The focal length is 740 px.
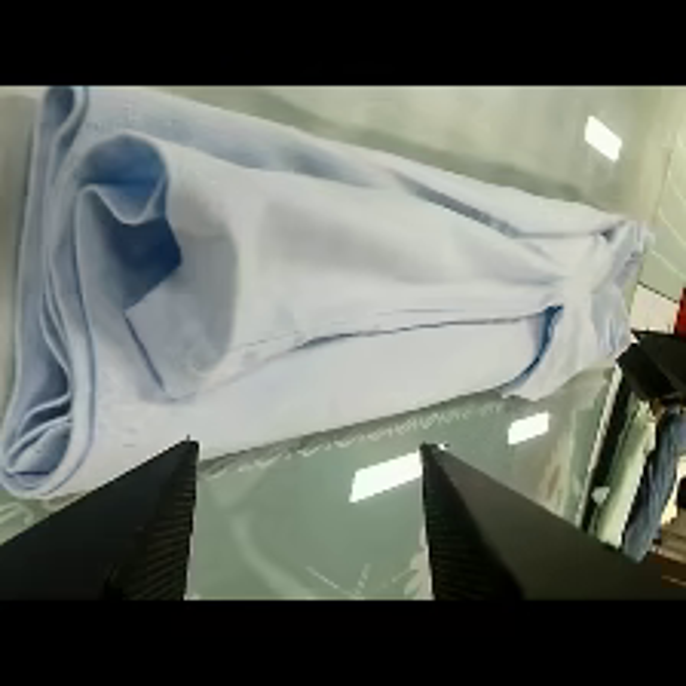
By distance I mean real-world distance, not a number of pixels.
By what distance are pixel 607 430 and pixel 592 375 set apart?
0.20 m

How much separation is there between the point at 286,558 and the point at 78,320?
0.20 metres

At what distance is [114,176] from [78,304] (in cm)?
4.0

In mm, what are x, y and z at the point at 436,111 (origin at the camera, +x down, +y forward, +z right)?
(-126, 381, 61)

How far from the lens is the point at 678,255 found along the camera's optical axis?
1125 mm

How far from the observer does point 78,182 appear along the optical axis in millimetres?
213

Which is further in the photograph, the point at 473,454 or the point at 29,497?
the point at 473,454

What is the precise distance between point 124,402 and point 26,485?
38mm

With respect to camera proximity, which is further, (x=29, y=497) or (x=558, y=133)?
(x=558, y=133)

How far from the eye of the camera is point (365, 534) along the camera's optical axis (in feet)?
1.46

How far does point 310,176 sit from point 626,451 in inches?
35.37

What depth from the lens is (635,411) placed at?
1046mm

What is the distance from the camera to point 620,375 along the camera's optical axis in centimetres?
98.0

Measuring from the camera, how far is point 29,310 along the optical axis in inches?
8.33

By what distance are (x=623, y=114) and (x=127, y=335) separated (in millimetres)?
602

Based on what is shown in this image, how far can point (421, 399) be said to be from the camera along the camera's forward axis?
1.378 ft

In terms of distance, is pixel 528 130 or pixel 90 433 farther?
pixel 528 130

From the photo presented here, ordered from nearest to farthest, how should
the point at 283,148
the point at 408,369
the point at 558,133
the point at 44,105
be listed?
the point at 44,105 < the point at 283,148 < the point at 408,369 < the point at 558,133

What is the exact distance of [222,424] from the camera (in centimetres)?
28.2

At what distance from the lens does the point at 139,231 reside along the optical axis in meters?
0.23

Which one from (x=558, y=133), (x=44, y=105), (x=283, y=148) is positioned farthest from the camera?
(x=558, y=133)

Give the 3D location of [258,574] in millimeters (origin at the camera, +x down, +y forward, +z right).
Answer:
(106, 355, -29)

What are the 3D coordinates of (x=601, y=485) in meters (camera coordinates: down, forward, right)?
(0.187, 1.054, 0.404)
